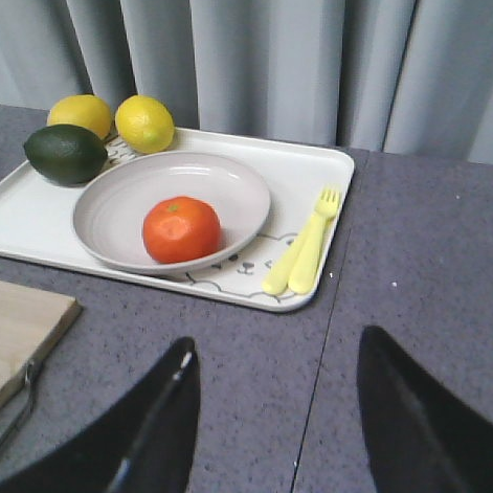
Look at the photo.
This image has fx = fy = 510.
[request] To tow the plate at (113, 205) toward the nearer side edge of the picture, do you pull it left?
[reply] yes
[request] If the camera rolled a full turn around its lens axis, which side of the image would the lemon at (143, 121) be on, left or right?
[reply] left
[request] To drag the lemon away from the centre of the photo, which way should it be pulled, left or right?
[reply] left
